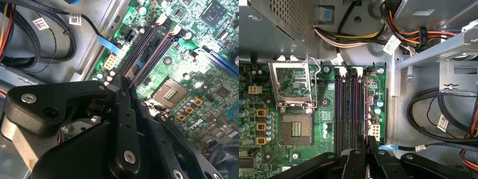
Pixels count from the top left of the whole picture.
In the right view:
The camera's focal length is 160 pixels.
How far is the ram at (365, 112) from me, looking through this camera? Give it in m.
The depth is 0.208 meters.
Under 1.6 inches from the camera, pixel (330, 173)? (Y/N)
N
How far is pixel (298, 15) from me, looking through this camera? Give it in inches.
5.6 inches.
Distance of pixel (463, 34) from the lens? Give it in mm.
I'd say 84 millimeters.
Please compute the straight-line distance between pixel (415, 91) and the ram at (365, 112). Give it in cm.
Straight line: 8.2 centimeters.
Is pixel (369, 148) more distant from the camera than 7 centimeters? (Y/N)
Y
